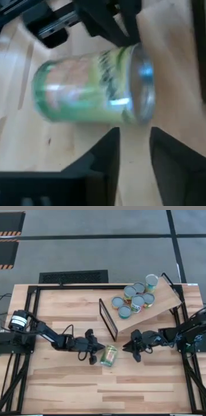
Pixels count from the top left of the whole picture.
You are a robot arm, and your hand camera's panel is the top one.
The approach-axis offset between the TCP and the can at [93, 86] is 0.04 metres.
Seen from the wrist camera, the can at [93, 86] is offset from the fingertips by 0.03 metres to the left.
